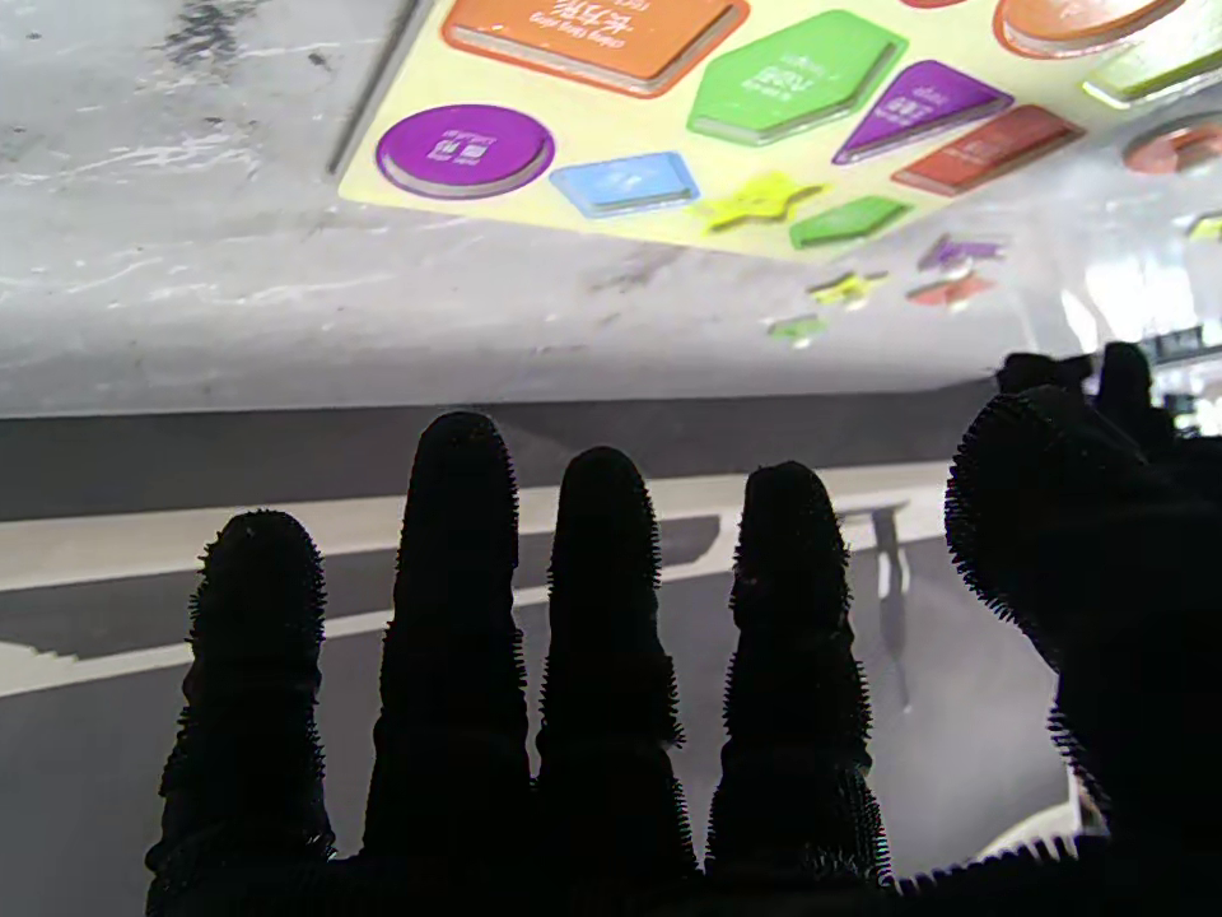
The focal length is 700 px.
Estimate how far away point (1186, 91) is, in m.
0.23
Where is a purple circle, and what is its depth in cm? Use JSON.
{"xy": [461, 150], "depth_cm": 19.7}
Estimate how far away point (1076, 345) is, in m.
0.74
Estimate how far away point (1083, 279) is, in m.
0.46
